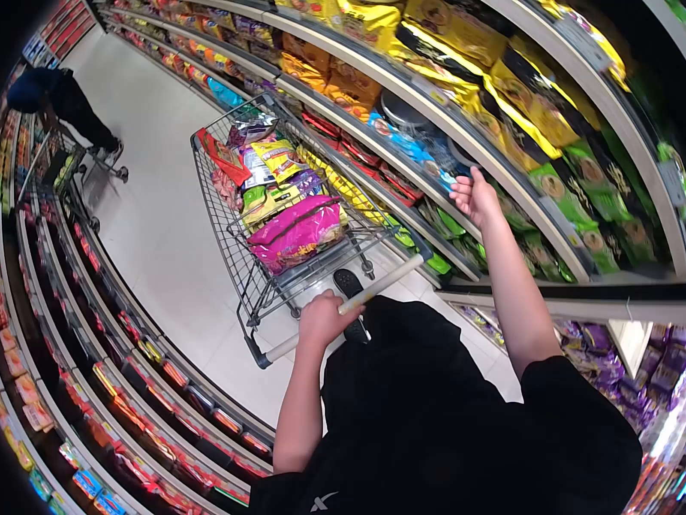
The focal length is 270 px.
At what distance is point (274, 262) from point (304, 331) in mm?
253

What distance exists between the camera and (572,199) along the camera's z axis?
38.5cm

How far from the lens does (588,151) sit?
0.904ft

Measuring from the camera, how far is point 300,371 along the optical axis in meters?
0.48

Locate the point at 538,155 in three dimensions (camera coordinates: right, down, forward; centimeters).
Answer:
(37.9, -20.6, 38.7)

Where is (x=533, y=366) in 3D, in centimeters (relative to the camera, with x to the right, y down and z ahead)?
(27.9, 16.4, 29.3)

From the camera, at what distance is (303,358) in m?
0.50

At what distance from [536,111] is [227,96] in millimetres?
1436

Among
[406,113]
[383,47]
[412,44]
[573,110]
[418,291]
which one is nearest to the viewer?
[573,110]

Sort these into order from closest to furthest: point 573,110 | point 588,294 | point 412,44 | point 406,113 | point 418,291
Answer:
1. point 573,110
2. point 412,44
3. point 406,113
4. point 588,294
5. point 418,291

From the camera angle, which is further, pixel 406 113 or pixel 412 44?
pixel 406 113

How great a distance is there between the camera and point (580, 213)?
0.40m

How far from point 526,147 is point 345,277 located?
115.9 centimetres

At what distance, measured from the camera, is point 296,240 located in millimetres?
695

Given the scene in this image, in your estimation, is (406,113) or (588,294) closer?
(406,113)

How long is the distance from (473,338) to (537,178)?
1230mm

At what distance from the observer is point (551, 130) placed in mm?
322

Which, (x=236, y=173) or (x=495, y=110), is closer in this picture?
(x=495, y=110)

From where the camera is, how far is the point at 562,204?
0.42m

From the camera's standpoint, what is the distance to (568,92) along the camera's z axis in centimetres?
22.8

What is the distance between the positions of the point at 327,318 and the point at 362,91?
2.049ft

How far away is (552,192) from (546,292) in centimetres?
95.8

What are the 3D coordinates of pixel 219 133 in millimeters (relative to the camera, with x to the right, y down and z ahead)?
(-487, -471, 858)
